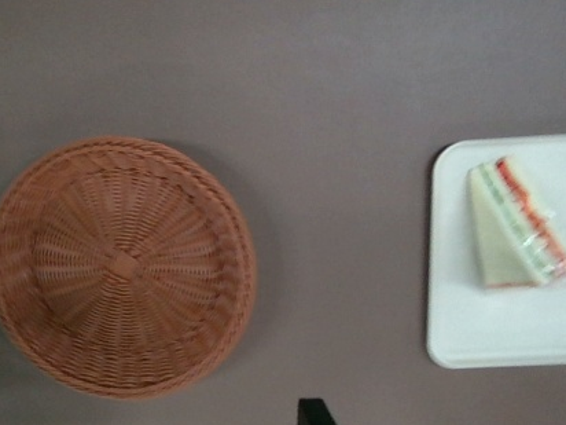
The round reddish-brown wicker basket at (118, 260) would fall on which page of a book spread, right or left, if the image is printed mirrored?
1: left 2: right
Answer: 2: right
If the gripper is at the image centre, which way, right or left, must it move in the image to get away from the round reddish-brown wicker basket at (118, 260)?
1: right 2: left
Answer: 1: right
